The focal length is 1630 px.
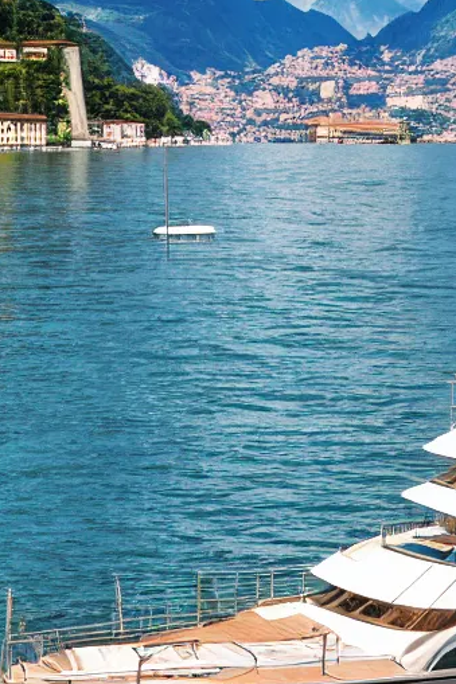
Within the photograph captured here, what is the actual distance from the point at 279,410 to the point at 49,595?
18.3 m

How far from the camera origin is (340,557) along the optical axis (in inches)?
967

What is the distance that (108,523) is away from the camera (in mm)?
34779

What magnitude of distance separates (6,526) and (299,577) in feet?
24.0

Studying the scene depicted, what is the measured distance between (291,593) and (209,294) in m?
50.8

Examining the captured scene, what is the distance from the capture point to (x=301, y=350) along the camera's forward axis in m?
59.7

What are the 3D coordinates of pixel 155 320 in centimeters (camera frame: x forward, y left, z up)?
(6896, 307, 91)

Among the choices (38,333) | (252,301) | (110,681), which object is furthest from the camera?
(252,301)

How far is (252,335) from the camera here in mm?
64254

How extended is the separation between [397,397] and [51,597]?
68.6 feet

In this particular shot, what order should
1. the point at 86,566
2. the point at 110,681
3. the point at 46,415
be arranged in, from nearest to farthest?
the point at 110,681, the point at 86,566, the point at 46,415

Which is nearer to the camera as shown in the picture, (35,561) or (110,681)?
(110,681)

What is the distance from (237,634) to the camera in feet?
76.0

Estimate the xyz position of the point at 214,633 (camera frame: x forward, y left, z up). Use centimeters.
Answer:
(2328, 19, -417)

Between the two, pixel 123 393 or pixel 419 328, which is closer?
pixel 123 393

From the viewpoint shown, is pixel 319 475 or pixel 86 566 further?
pixel 319 475

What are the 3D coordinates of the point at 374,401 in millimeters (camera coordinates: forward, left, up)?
(48096, -4323, -1746)

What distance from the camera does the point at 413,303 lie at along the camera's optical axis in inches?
2906

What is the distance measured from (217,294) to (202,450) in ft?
123

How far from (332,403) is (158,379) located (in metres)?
7.68

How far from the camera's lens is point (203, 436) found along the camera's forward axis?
4360 centimetres

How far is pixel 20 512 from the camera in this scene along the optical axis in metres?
35.5

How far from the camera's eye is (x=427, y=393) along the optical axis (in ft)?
162
